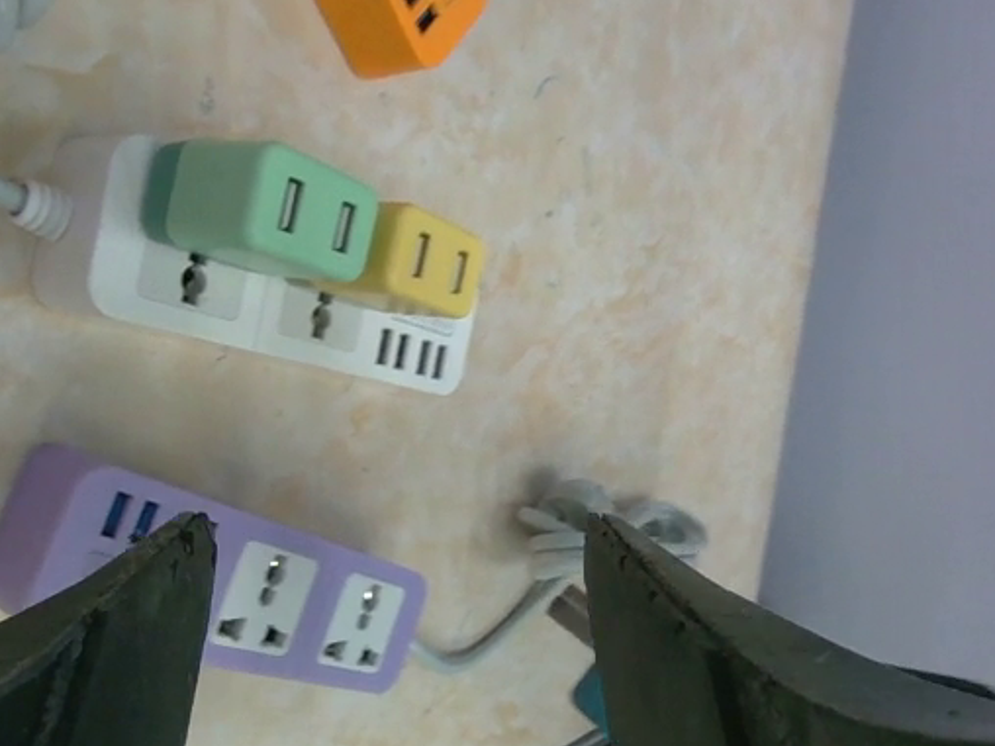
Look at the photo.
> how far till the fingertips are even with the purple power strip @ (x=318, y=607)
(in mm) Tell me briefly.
58 mm along the approach axis.
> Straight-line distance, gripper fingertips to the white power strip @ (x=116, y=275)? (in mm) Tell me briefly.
Looks like 114 mm.
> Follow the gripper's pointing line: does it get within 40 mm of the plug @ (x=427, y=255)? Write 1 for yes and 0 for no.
1
